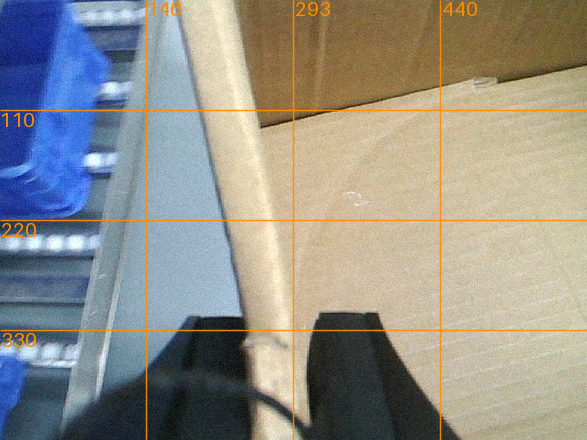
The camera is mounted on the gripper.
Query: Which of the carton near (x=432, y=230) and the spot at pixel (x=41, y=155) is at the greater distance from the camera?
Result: spot at pixel (x=41, y=155)
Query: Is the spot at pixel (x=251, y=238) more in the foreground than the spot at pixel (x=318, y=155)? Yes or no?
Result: yes
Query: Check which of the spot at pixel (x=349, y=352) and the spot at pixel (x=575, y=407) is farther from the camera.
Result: spot at pixel (x=575, y=407)
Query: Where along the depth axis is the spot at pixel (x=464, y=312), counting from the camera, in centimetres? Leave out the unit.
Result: 29
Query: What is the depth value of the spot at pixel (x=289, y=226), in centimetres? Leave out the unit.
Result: 30
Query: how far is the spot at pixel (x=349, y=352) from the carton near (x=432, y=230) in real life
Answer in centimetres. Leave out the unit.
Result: 22
